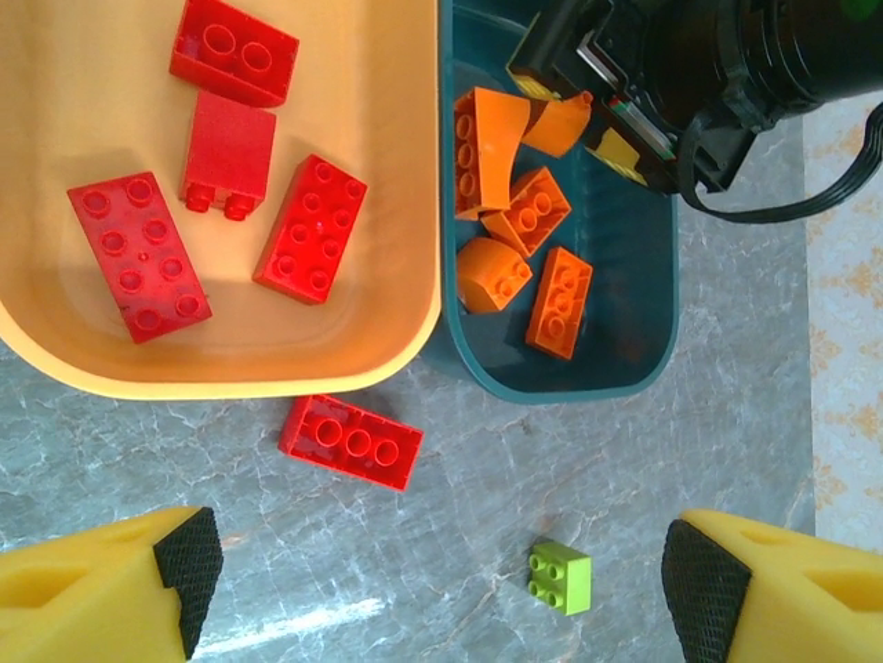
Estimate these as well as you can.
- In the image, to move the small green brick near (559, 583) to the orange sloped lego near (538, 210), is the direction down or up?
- up
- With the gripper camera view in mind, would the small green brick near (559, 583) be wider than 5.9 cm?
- no
